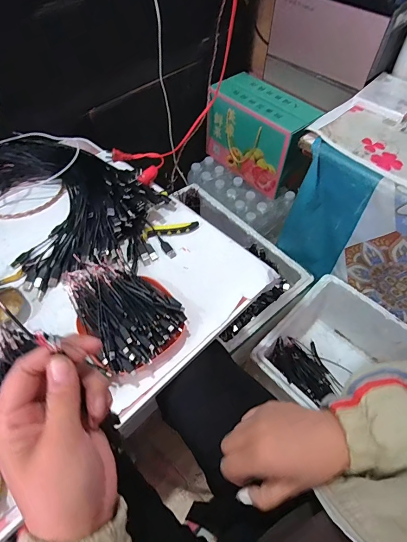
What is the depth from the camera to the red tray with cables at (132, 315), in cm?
50.2
